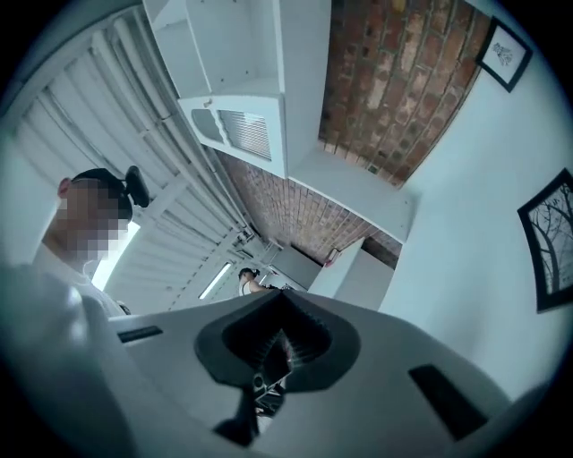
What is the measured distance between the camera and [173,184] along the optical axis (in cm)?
145.9

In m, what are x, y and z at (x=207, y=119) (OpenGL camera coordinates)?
(-0.363, 0.496, -0.488)

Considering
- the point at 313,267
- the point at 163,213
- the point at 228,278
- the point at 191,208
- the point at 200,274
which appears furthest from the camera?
the point at 228,278

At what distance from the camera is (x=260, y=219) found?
104.67 inches

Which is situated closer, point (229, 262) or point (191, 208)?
point (191, 208)

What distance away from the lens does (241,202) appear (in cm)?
250.1

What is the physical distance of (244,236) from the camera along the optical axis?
3.278 metres

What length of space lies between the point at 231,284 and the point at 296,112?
5.495 meters

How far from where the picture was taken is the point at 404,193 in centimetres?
46.6

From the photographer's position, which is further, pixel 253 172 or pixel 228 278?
pixel 228 278

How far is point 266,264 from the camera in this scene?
3181 mm

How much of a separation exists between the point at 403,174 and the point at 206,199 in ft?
6.686

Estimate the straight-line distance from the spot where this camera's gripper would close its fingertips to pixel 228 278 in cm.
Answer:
540.9

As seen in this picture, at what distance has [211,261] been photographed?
3.074 metres

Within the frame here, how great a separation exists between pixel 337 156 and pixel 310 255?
2.168 m

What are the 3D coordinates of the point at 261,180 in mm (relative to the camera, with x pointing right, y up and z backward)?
(-242, 474, -1381)

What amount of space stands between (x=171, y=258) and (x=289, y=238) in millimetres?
2290

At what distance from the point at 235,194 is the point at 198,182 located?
80.6cm

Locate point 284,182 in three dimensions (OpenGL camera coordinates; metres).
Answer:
(-0.005, 0.374, -1.168)

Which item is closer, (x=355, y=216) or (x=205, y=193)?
(x=355, y=216)

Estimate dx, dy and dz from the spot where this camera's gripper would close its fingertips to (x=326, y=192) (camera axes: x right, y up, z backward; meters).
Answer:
(0.160, 0.173, -0.375)

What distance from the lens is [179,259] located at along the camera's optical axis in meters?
2.292

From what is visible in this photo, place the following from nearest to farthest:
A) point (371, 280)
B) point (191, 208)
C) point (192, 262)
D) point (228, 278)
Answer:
point (371, 280)
point (191, 208)
point (192, 262)
point (228, 278)

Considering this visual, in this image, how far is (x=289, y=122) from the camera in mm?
344

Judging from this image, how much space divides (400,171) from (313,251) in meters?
1.860

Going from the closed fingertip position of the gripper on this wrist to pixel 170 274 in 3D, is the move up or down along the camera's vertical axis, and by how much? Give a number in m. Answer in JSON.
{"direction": "down", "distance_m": 0.958}

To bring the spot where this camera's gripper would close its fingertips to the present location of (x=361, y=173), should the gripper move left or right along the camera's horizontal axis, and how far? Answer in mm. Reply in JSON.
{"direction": "right", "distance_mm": 339}
